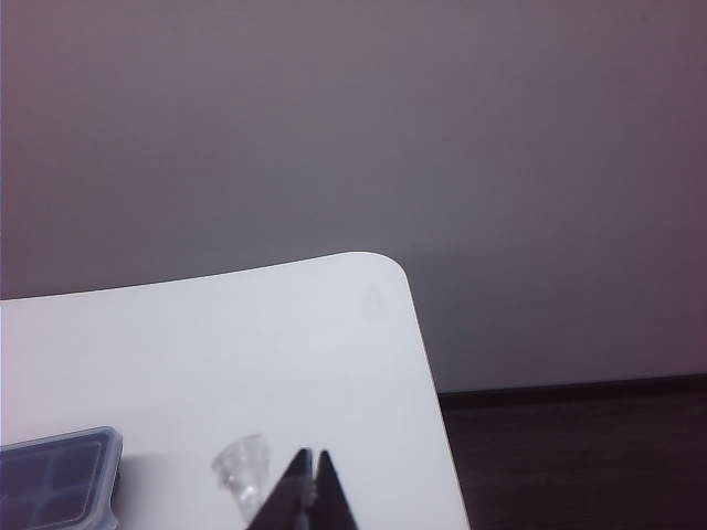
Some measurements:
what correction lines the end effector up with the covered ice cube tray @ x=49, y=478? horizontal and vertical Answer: Needs 17.2 centimetres left and 17.5 centimetres down to point at the covered ice cube tray @ x=49, y=478.
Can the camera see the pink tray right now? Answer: nope
